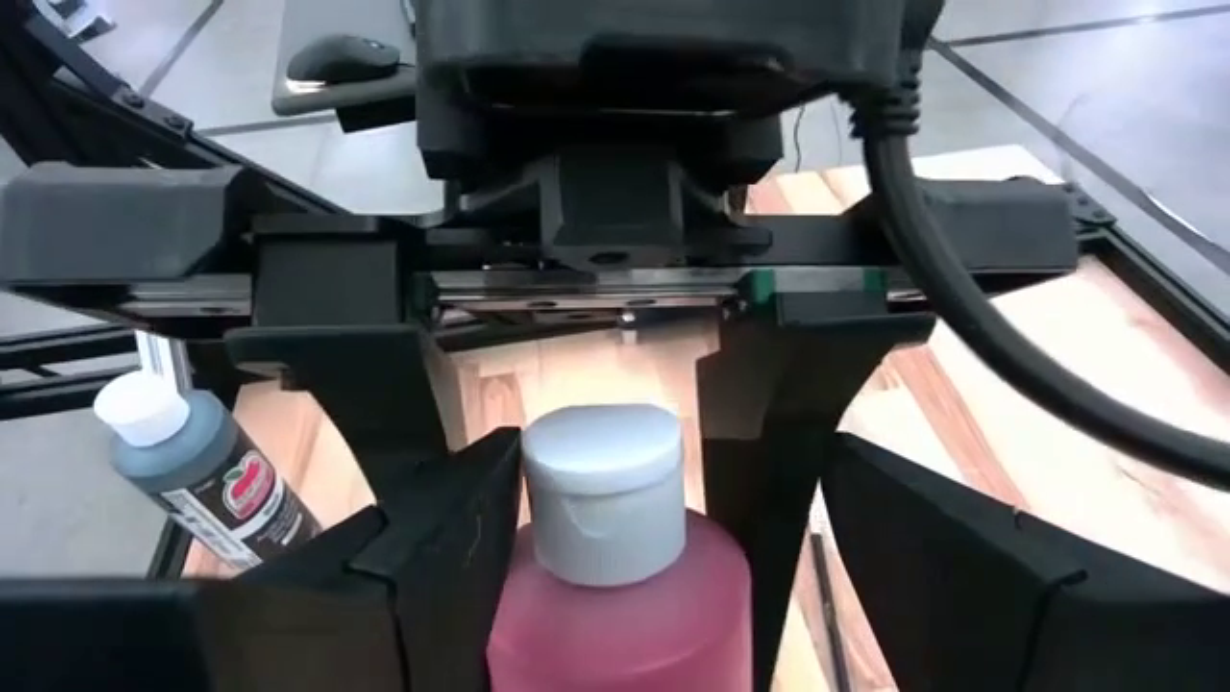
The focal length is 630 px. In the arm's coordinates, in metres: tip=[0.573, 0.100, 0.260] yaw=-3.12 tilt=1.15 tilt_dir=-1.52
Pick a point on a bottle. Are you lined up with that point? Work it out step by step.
Bottle: pixel (614, 596)
Going straight down, the gripper lands at: (677, 455)
Offset right in the image ~ -0.011 m
Offset up in the image ~ -0.021 m
Image right, in the arm's axes = (cos(yaw), sin(yaw)) = (cos(-3.12), sin(-3.12)) = (-1.000, -0.022)
Image up, in the arm's axes = (-sin(yaw), cos(yaw)) = (0.022, -1.000)
Move = offset right * image right + offset up * image up = -0.011 * (-1.000, -0.022) + (-0.021) * (0.022, -1.000) = (0.011, 0.021) m
New position = tip + move = (0.573, 0.100) + (0.011, 0.021) = (0.584, 0.121) m
Distance to move = sqrt(0.011**2 + 0.021**2) = 0.024 m
Lined up (within 0.02 m)? 0.024 >= 0.02, so no
